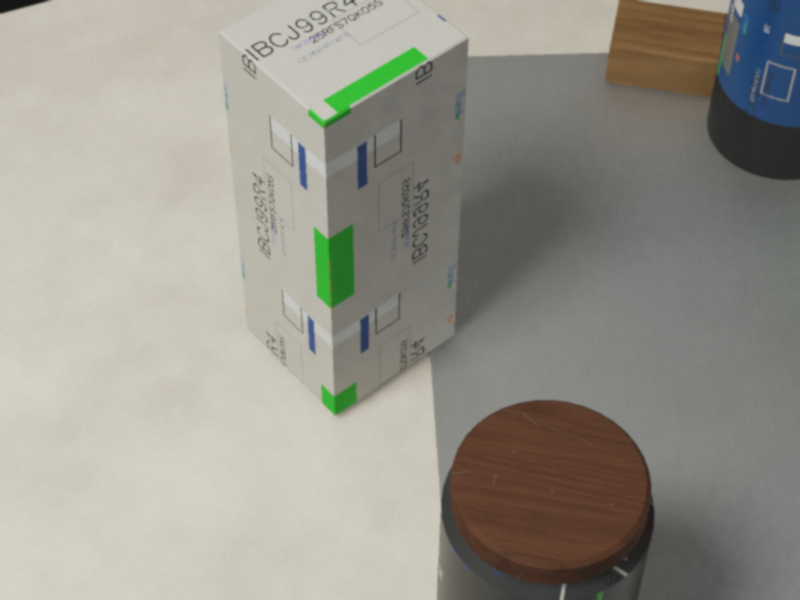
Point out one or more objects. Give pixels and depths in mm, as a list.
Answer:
- box [347, 184]: 726 mm

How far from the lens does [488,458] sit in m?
0.674

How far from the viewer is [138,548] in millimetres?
801

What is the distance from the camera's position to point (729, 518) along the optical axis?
81.0cm

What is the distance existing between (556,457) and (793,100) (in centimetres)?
30.6

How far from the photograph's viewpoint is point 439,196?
0.782m

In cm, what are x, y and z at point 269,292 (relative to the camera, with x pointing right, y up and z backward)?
(-6.1, 0.3, -82.6)

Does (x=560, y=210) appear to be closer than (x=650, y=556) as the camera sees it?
No

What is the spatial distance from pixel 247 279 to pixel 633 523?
0.259m

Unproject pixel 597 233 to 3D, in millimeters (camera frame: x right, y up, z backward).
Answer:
(102, 34, -916)

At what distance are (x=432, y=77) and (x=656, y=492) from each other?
0.753 ft

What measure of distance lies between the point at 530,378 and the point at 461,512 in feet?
0.678

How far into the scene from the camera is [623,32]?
38.14 inches

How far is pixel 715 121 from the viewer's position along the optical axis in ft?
3.105

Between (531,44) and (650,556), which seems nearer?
(650,556)

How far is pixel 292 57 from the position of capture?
0.710 meters

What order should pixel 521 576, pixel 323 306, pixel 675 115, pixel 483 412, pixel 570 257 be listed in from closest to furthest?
pixel 521 576, pixel 323 306, pixel 483 412, pixel 570 257, pixel 675 115

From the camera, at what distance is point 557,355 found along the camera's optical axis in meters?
0.867
